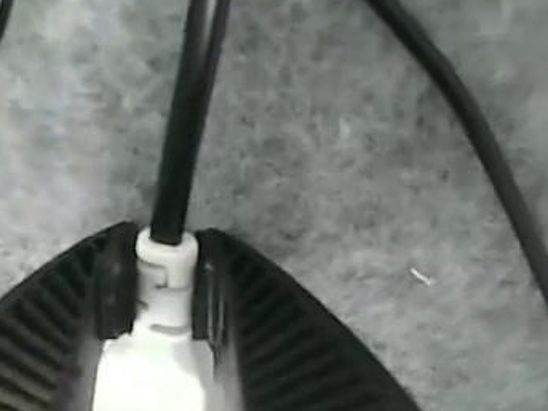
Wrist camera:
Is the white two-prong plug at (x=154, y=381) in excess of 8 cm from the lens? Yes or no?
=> Yes
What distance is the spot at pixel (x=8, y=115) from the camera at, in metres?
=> Approximately 0.111 m
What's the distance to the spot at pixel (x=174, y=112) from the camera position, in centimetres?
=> Approximately 10.2 cm
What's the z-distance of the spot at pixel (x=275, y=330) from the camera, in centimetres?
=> Approximately 10.4 cm
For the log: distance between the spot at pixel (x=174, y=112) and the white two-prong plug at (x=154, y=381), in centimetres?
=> Approximately 5.2 cm
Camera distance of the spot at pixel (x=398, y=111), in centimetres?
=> Approximately 11.3 cm
